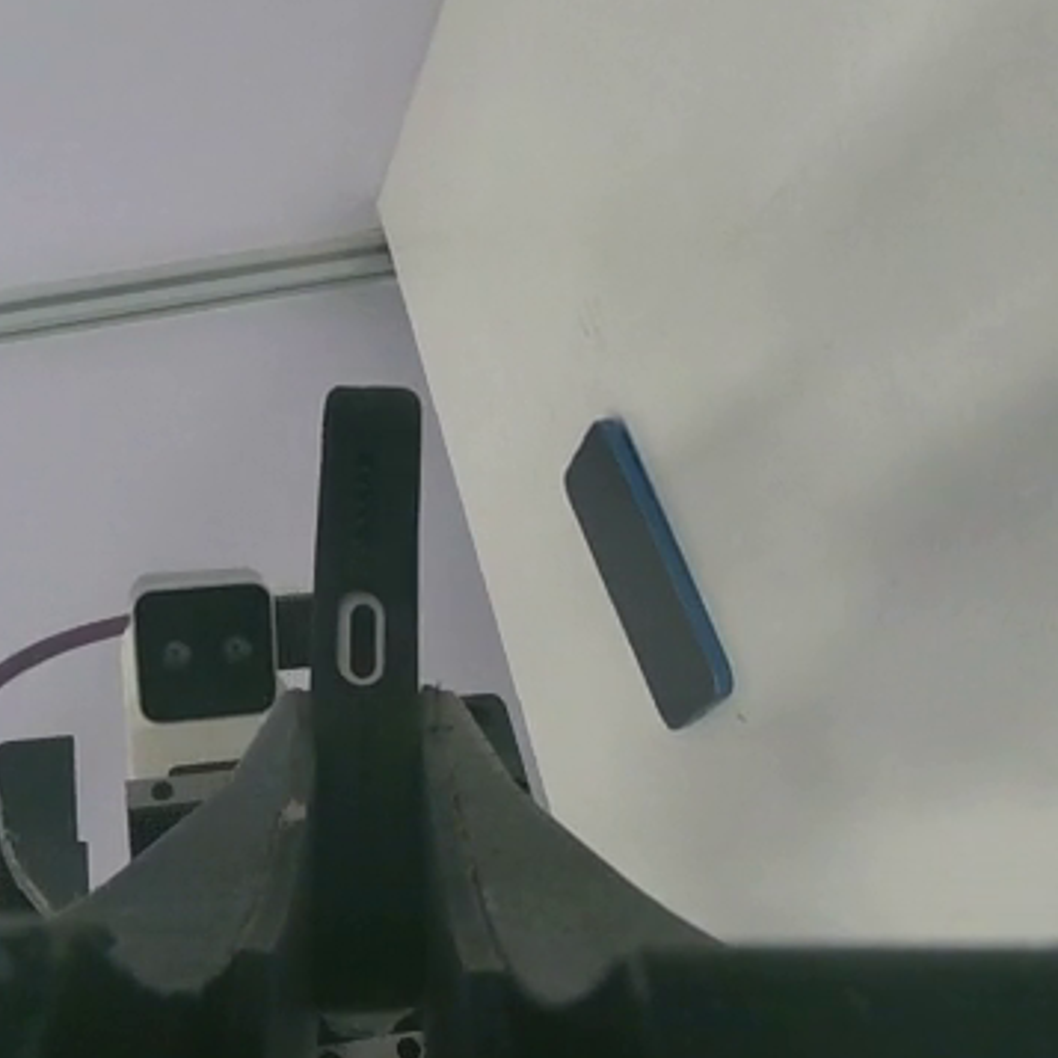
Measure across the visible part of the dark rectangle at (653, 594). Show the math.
Real size ≈ 14.5 cm
Edge pixels: (586, 437), (704, 712)
Apparent size = sqrt((704 - 586)^2 + (712 - 437)^2) = 299 px
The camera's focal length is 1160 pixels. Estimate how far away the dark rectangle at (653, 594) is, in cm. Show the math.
Distance = focal length * real size / apparent size = 1160 * 14.5 / 299 = 56.3 cm
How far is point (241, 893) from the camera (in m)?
0.083
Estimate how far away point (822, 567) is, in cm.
42.7
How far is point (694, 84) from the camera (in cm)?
43.7
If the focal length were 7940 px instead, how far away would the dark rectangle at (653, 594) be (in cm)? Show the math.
Distance = focal length * real size / apparent size = 7940 * 14.5 / 299 = 385.1 cm
